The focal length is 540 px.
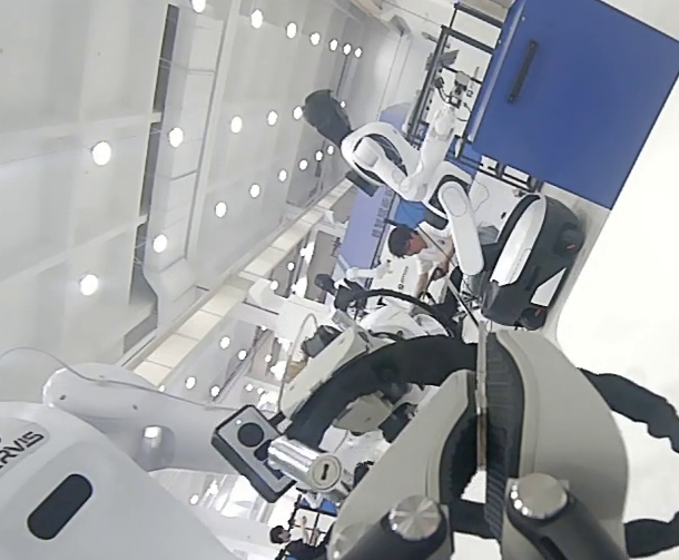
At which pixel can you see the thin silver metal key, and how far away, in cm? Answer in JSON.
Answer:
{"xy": [482, 410], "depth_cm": 11.6}

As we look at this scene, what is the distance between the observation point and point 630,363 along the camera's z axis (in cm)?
55.7

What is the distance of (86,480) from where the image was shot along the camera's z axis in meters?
0.50

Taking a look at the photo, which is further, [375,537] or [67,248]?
[67,248]

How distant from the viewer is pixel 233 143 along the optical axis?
6.72m

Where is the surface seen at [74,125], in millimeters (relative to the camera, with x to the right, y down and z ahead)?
(-1975, -1151, 4632)

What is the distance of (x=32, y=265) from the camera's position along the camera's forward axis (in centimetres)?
457.9

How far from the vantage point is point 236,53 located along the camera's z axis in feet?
20.84

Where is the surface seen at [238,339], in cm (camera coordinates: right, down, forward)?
(-115.0, 69.4, 657.1)

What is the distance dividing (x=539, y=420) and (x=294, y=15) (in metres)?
7.69

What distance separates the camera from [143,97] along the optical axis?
5275 mm

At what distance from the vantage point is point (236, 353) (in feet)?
21.40

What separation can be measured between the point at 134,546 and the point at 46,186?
4.61m

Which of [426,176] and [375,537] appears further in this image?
[426,176]

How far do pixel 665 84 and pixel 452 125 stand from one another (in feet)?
5.71

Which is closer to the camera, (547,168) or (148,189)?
(547,168)

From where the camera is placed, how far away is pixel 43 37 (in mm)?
4189

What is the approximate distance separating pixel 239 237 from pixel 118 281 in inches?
77.88
